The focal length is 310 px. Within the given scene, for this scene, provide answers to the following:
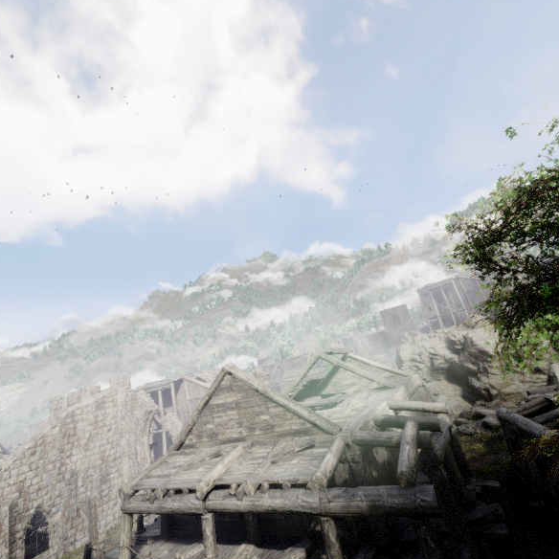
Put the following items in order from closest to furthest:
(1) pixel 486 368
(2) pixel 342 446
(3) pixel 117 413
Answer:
(2) pixel 342 446 < (1) pixel 486 368 < (3) pixel 117 413

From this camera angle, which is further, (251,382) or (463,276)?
(463,276)

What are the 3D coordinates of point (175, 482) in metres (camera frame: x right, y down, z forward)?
(-3.78, 7.46, 11.08)

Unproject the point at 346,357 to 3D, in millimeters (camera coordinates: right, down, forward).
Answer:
(5411, 6414, 24646)

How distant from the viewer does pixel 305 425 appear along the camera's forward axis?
1097 cm

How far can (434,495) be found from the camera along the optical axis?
6.84m

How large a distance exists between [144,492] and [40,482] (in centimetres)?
749

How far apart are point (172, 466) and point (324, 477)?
24.4 ft

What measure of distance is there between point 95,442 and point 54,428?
11.9 feet

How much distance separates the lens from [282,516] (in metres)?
10.7

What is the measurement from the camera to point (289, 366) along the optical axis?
5682 centimetres

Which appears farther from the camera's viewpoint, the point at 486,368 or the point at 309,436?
the point at 486,368

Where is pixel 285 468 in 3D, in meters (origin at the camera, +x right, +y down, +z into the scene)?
(0.19, 5.95, 9.53)

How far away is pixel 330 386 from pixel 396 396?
32.0 ft

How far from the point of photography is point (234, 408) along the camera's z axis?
41.7ft

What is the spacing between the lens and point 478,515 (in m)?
8.99

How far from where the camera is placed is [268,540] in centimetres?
1081

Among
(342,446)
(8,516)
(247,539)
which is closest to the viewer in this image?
(342,446)

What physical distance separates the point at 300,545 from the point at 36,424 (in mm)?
67897

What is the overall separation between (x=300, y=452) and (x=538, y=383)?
22.5 m

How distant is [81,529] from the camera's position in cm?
2262

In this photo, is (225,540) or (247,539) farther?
(225,540)

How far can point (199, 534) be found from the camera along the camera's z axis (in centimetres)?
1216
